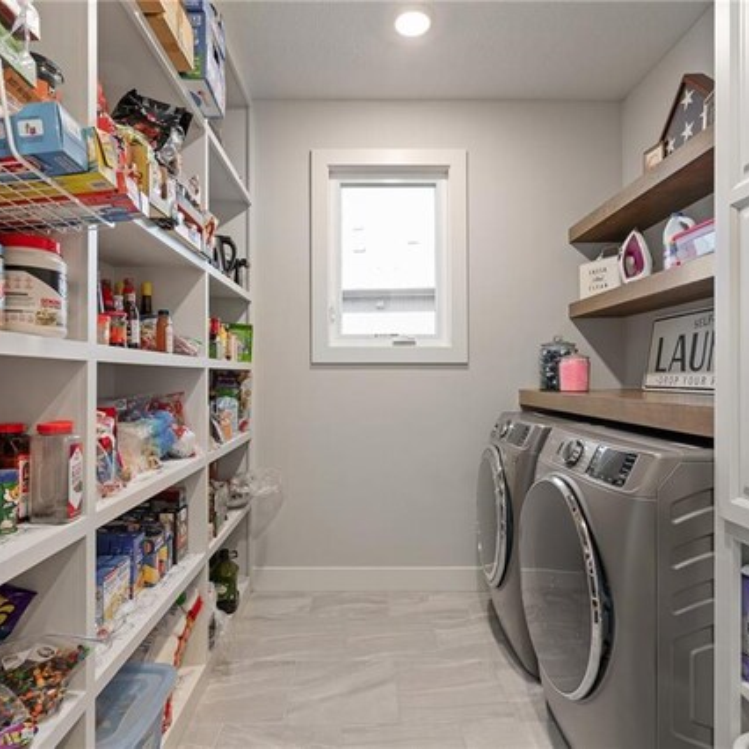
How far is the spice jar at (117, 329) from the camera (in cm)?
130.8
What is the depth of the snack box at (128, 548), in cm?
138.3
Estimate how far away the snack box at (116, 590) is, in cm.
125.8
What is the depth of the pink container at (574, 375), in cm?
231.6
